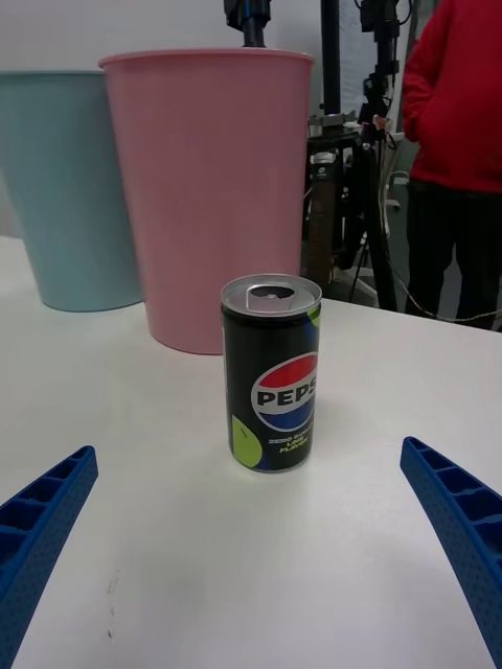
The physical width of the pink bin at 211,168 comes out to 13.9cm.
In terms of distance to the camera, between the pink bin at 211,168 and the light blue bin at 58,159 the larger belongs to the light blue bin.
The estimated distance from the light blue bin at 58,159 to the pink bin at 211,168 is 17.3cm.
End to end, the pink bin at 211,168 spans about 21.6cm.
